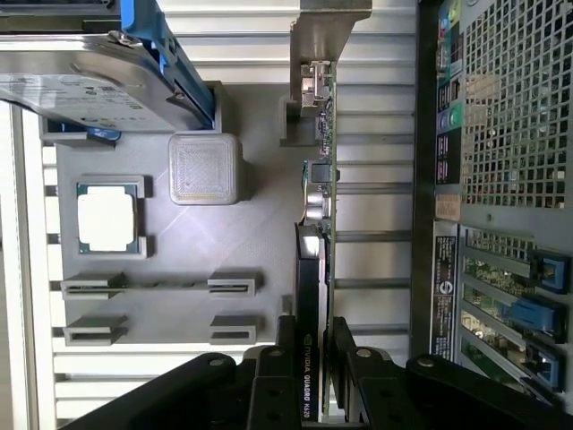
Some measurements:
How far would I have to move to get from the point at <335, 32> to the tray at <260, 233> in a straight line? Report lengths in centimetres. About 18.0 centimetres apart.
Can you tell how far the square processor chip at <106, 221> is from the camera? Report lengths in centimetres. It's roughly 26.6 centimetres from the lens.
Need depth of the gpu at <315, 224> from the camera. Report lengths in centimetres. It's about 16.0 centimetres away.
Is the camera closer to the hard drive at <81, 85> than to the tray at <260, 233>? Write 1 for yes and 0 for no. 1
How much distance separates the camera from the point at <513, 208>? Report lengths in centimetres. Looks like 17.4 centimetres.
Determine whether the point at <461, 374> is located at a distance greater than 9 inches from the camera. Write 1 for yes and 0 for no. 0
